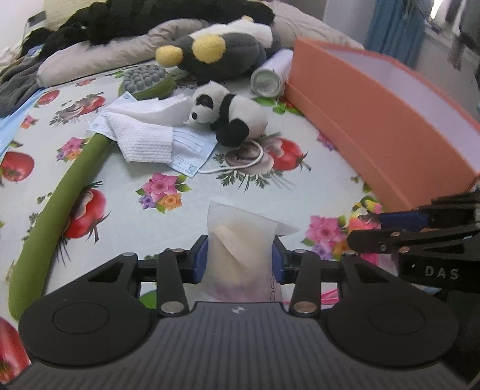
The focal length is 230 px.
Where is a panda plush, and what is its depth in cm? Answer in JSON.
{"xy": [237, 118], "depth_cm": 26.4}
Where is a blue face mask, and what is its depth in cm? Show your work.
Pixel: (192, 146)
Opposite edges: (172, 148), (210, 155)
Size in pixels = √((210 - 172)² + (155 - 148)²) = 39 px
Real size ≈ 4.7 cm
Depth = focal length × real size / size in pixels = 230 × 4.7 / 39 = 27.7 cm
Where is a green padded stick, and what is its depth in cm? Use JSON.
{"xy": [57, 206], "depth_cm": 17.6}
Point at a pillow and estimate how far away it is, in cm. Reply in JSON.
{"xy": [80, 60], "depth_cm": 42.3}
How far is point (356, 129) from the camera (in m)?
0.259
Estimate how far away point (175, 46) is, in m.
0.356
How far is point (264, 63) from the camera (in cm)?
39.4
